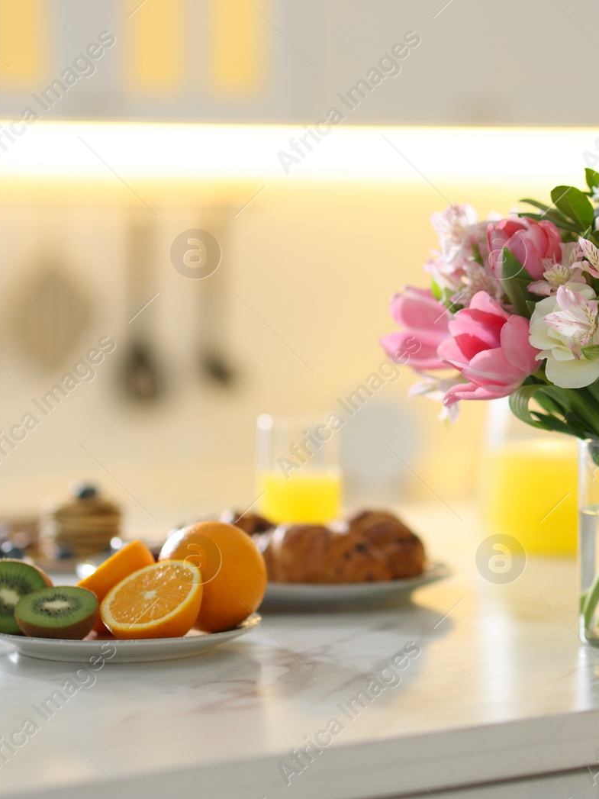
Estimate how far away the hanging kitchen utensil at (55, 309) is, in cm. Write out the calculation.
Endpoints: (80, 286), (22, 349)
Real span ~ 13.4 cm
Span in the image = sqrt((80 - 22)**2 + (349 - 286)**2) = 86 px
Focal length ~ 2620 px
Distance from the camera = focal length * real span / span in the image = 2620 * 13.4 / 86 = 408.2 cm
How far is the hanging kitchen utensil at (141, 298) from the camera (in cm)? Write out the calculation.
Endpoints: (142, 211), (141, 403)
Real span ~ 30.0 cm
Span in the image = sqrt((142 - 141)**2 + (403 - 211)**2) = 192 px
Distance from the camera = focal length * real span / span in the image = 2620 * 30.0 / 192 = 409.4 cm
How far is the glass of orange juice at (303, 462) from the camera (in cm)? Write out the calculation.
Endpoints: (299, 416), (299, 522)
Real span ~ 9.5 cm
Span in the image = 522 - 416 = 106 px
Distance from the camera = focal length * real span / span in the image = 2620 * 9.5 / 106 = 234.8 cm
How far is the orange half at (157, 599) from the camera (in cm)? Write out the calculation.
Endpoints: (100, 603), (201, 603)
Real span ~ 7.1 cm
Span in the image = 201 - 100 = 101 px
Distance from the camera = focal length * real span / span in the image = 2620 * 7.1 / 101 = 184.2 cm
